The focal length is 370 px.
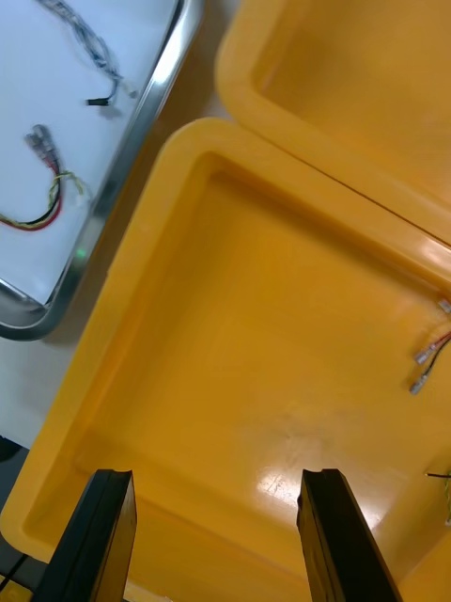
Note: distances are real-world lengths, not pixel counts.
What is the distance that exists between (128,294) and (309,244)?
0.405 ft

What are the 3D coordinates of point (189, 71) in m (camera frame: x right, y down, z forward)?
(-0.017, -0.139, 0.222)

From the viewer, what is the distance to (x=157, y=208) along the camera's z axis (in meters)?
0.182

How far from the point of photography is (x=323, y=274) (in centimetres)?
25.0

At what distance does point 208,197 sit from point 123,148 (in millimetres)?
60

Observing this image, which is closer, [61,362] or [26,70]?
[26,70]

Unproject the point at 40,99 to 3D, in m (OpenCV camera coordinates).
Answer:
(-0.111, -0.127, 0.231)

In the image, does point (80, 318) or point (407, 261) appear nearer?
point (407, 261)

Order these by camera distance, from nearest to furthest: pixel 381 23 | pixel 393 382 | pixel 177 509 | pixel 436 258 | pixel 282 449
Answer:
1. pixel 436 258
2. pixel 381 23
3. pixel 393 382
4. pixel 282 449
5. pixel 177 509

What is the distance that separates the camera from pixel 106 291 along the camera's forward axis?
7.77 inches

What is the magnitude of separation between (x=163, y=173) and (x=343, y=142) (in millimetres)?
120

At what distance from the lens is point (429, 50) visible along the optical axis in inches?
8.22

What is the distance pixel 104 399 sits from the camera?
11.38 inches

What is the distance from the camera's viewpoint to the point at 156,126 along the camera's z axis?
0.761 ft

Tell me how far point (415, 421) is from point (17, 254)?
1.035 feet

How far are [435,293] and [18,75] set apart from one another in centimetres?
30.3

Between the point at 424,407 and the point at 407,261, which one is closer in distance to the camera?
the point at 407,261

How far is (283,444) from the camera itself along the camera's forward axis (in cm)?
28.9

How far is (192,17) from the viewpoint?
19.3cm

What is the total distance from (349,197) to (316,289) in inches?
3.50

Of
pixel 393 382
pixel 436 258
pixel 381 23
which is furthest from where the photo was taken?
pixel 393 382

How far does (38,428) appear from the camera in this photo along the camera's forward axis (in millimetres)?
303

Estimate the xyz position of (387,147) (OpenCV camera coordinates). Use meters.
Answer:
(0.104, -0.094, 0.225)
